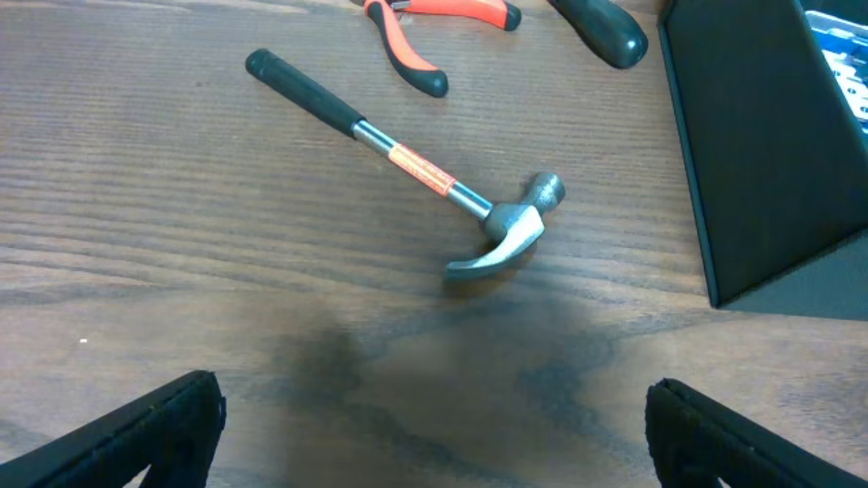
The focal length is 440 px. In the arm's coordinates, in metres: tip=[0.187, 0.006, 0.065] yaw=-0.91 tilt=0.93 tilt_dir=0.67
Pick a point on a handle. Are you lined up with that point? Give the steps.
Handle: at (269, 68)
Going straight down, the gripper lands at: (436, 430)
Gap right in the picture ≈ -0.092 m
Gap up in the picture ≈ 0.177 m
Picture right, in the arm's axes = (cos(yaw), sin(yaw)) = (cos(-0.91), sin(-0.91)) = (0.614, -0.790)
Picture up, in the arm's axes = (-sin(yaw), cos(yaw)) = (0.790, 0.614)
Move = gap right × picture right + gap up × picture up = -0.092 × (0.614, -0.790) + 0.177 × (0.790, 0.614) = (0.083, 0.181) m
Goal = tip + move = (0.187, 0.006) + (0.083, 0.181) = (0.270, 0.187) m
Length of the move = √(0.083² + 0.181²) = 0.199 m
Lined up (within 0.02 m)? 0.199 ≥ 0.02, so no
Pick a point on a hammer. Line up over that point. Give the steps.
Hammer: at (510, 221)
Going straight down, the gripper lands at: (436, 430)
Gap right in the picture ≈ 0.030 m
Gap up in the picture ≈ 0.079 m
Picture right, in the arm's axes = (cos(yaw), sin(yaw)) = (cos(-0.91), sin(-0.91)) = (0.614, -0.790)
Picture up, in the arm's axes = (-sin(yaw), cos(yaw)) = (0.790, 0.614)
Move = gap right × picture right + gap up × picture up = 0.030 × (0.614, -0.790) + 0.079 × (0.790, 0.614) = (0.081, 0.025) m
Goal = tip + move = (0.187, 0.006) + (0.081, 0.025) = (0.268, 0.031) m
Length of the move = √(0.081² + 0.025²) = 0.085 m
Already lined up (within 0.02 m)? 0.085 ≥ 0.02, so no
